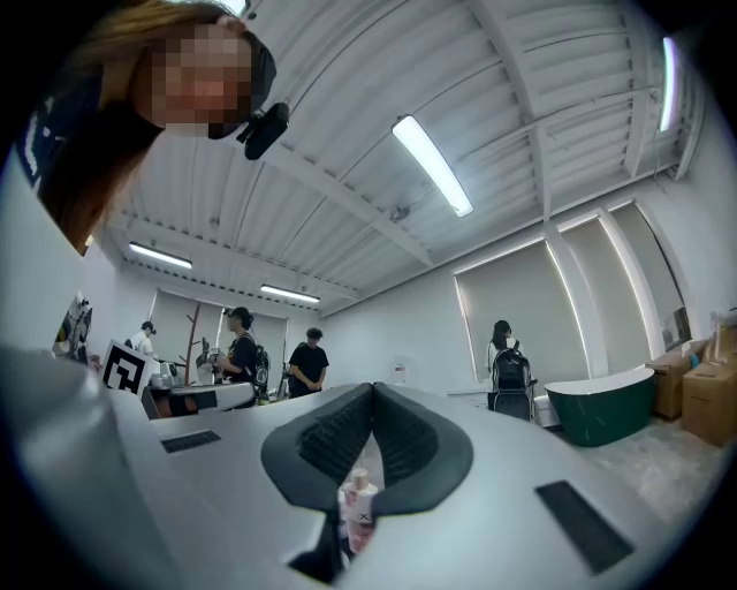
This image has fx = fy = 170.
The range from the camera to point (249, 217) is 203 centimeters.
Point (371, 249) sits 295 centimeters from the camera.
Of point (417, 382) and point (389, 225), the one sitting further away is point (417, 382).
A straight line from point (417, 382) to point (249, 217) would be 391 centimeters long.
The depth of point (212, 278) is 335 centimeters.
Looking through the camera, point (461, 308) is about 283 centimeters away.
